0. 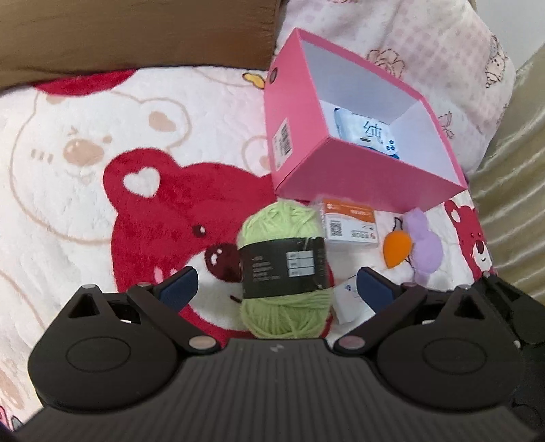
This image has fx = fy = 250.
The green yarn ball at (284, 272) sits 7.1in from the camera.
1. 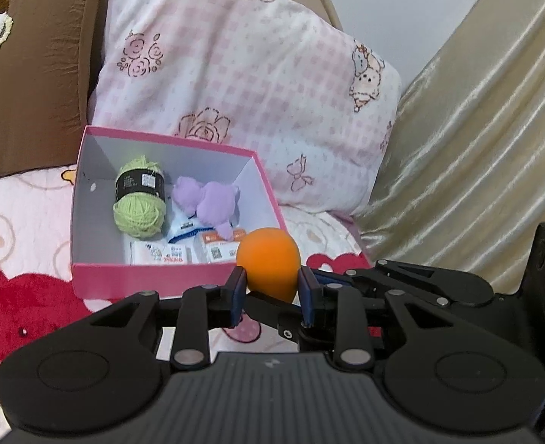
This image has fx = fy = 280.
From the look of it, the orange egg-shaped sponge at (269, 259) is 6.1in from the camera.
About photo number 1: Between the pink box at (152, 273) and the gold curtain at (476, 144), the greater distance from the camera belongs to the gold curtain.
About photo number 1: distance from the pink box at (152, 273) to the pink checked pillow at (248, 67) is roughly 13.3in
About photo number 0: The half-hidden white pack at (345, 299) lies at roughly 9.8in from the camera.
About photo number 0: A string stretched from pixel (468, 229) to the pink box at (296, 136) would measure 19.3in.
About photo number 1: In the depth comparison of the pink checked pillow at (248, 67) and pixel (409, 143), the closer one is the pink checked pillow at (248, 67).
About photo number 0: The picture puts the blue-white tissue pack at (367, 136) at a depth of 14.9in.
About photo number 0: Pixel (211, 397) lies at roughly 1.6in from the camera.
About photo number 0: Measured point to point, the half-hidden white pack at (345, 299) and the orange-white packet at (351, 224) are 3.3in apart.
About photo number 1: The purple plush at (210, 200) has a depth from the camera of 16.7in.
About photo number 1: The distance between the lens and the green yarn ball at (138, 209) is 13.4in.
